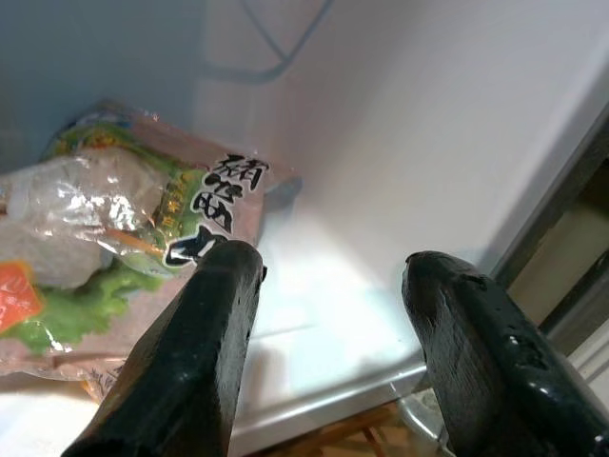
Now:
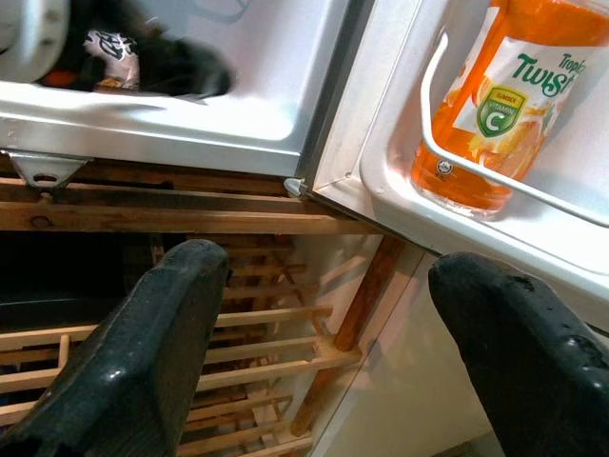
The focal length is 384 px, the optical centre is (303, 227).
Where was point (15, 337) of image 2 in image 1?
out of view
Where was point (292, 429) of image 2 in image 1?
out of view
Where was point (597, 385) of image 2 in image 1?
on the gripper
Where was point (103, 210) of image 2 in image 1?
out of view
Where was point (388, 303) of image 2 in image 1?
out of view
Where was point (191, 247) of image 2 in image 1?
on the gripper
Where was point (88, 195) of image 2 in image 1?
out of view
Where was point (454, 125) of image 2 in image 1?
out of view
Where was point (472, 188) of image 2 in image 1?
out of view
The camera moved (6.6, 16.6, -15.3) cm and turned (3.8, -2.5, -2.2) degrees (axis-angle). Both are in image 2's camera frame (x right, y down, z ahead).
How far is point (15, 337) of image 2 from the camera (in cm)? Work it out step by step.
In image 1: out of view, so can't triangulate
Depth ≈ 33.0 cm
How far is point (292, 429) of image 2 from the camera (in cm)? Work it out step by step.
In image 1: out of view, so can't triangulate
Depth ≈ 52.3 cm
